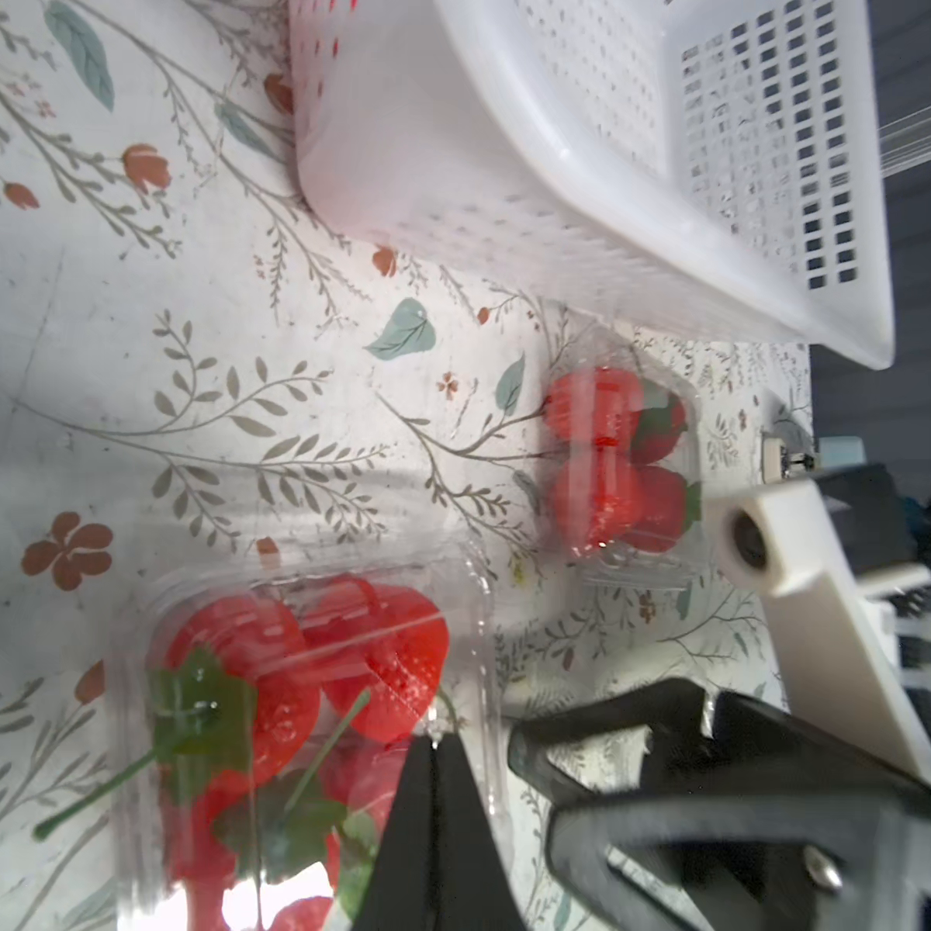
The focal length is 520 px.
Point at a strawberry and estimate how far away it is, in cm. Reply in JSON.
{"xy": [590, 405], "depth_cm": 21.8}
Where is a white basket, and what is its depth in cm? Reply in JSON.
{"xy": [538, 143], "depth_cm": 7.8}
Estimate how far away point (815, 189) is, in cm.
30.6
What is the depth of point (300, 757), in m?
0.117
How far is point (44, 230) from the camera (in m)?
0.122
